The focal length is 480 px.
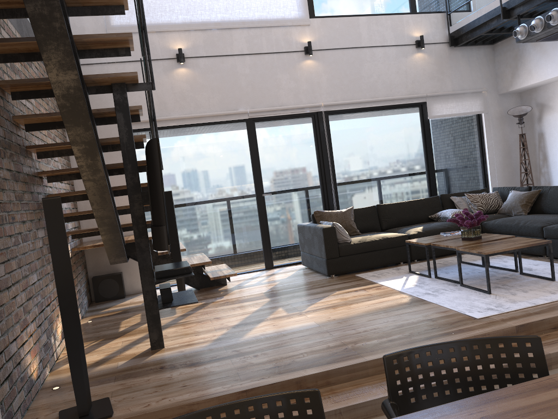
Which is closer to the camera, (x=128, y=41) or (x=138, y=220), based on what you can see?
(x=128, y=41)

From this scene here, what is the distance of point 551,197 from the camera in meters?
5.71

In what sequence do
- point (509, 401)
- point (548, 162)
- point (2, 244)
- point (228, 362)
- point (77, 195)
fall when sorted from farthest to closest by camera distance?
point (548, 162)
point (77, 195)
point (228, 362)
point (2, 244)
point (509, 401)

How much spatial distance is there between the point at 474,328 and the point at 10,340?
2.86 meters

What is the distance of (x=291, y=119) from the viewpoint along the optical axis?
6627mm

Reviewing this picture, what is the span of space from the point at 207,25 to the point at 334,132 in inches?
86.2

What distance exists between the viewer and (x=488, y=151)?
7.36 m

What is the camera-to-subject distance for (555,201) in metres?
5.64

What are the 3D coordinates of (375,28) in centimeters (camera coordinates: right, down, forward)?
(136, -266, 682)

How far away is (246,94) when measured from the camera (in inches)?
251

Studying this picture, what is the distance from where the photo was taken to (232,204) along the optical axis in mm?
6433

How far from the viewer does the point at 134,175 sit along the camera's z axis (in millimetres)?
3588

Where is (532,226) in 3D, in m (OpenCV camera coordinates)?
(2.69, 0.10, 5.14)

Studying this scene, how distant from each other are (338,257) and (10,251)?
11.3ft

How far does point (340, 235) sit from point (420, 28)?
139 inches

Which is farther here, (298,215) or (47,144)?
(298,215)

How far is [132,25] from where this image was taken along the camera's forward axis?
5970 mm

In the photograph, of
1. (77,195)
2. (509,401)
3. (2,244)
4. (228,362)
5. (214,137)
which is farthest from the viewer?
(214,137)

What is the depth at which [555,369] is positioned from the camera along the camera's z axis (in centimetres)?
291

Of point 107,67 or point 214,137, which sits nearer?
point 107,67

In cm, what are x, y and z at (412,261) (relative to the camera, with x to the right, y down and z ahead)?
(159, 53, 576)

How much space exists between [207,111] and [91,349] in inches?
136

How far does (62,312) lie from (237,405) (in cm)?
165
